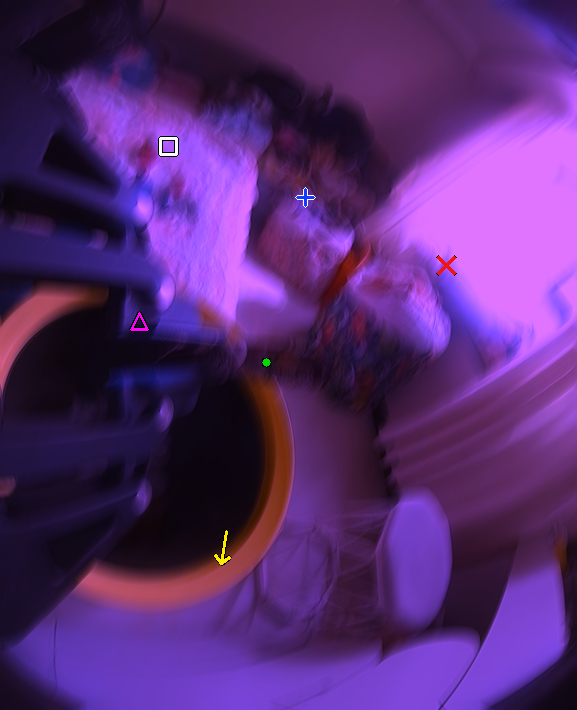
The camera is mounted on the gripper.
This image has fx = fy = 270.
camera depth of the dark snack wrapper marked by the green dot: 10.5 cm
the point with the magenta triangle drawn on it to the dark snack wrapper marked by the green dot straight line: 5.0 cm
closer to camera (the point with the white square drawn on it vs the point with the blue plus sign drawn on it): The point with the white square drawn on it
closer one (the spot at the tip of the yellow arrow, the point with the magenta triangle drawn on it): The point with the magenta triangle drawn on it
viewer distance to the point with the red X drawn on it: 141.5 cm
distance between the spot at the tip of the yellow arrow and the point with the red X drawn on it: 178.2 cm
